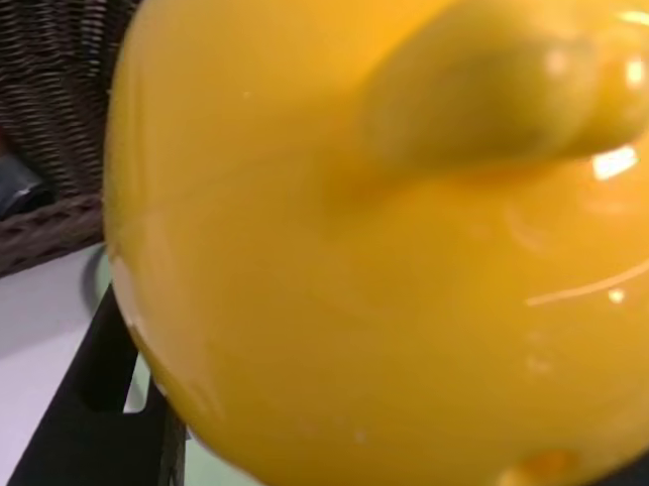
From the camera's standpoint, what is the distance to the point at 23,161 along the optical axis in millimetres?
336

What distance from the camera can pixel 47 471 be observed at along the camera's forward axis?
7.7 cm

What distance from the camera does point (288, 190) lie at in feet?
0.205

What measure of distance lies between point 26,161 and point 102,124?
0.304 ft

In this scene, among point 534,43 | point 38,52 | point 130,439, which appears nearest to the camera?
point 534,43

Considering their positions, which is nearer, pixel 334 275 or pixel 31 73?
pixel 334 275

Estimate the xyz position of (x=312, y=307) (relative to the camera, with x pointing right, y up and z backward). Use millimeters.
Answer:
(-1, -6, -65)

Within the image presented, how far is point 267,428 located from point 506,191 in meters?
0.035

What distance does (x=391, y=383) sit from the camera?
0.066 metres

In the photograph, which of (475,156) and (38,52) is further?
(38,52)

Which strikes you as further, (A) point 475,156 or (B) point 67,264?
(B) point 67,264

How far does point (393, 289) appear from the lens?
0.064 meters

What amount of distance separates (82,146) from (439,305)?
389mm

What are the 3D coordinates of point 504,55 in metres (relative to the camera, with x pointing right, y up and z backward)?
(0.014, 0.015, -0.053)

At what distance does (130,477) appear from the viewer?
0.078 m

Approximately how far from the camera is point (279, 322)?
66 millimetres

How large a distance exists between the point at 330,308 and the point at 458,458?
0.021 metres

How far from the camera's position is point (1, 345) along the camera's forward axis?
343 millimetres

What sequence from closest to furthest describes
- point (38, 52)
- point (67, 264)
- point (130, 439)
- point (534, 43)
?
point (534, 43)
point (130, 439)
point (67, 264)
point (38, 52)

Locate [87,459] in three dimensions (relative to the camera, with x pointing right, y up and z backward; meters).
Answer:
(-0.030, -0.027, -0.079)

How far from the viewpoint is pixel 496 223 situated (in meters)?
0.063

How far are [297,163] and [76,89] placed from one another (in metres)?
0.414
